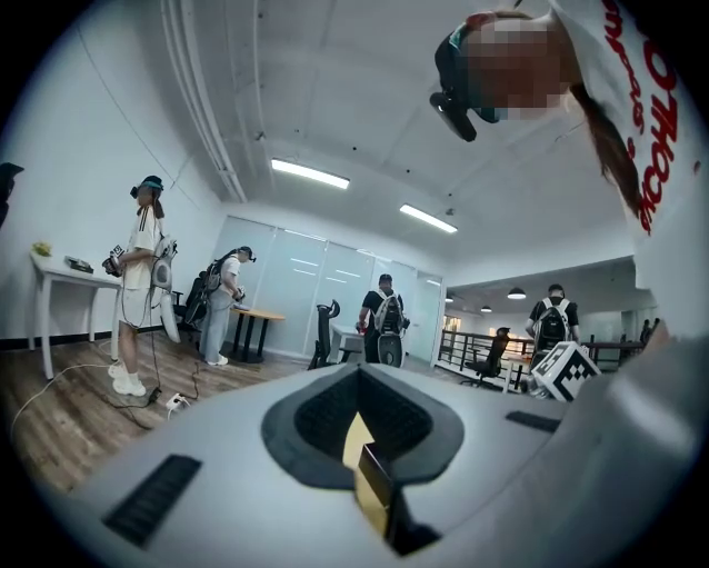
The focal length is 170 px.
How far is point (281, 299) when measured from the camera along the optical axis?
285.1 centimetres

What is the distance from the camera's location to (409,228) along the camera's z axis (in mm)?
3852

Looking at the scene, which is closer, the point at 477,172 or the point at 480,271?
the point at 477,172

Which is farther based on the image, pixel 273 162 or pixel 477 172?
pixel 477 172

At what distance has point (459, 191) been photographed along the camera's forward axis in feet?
9.001

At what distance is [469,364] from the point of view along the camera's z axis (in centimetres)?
241.7

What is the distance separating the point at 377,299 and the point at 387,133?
2522 millimetres

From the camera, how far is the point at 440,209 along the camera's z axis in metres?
3.221

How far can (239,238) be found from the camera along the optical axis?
8.937ft

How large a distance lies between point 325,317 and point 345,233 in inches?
94.37

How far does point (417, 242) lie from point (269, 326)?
3.693m

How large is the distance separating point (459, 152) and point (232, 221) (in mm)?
4183

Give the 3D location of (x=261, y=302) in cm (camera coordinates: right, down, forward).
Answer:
(-163.7, 33.5, 273.4)

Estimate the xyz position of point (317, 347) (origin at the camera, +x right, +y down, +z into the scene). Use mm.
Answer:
(-322, 549, 1382)

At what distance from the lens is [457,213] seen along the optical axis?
3.300 m

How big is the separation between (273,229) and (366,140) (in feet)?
7.426

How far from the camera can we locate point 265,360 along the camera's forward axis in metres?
2.236

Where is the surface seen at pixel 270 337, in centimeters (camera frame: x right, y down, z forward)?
(-148.7, 94.9, 272.4)

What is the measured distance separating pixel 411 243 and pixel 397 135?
93.01 inches

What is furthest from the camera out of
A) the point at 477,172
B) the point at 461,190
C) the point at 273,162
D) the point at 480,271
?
the point at 480,271

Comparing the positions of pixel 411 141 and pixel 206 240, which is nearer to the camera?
pixel 411 141

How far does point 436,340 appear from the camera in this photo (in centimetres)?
370.7

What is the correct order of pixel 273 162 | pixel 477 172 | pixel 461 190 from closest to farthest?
1. pixel 273 162
2. pixel 477 172
3. pixel 461 190
